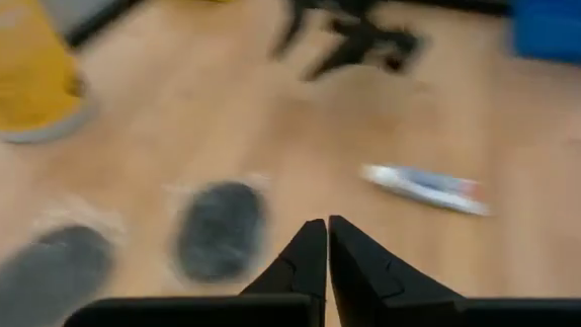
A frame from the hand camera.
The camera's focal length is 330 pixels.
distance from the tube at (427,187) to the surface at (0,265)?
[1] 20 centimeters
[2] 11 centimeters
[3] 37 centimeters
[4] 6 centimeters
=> 3
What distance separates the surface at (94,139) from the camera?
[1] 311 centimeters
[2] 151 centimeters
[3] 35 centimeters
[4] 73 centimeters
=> 3
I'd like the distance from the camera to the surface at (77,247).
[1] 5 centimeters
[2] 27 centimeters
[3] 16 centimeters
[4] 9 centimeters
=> 2
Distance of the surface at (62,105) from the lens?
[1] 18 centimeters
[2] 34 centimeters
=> 2
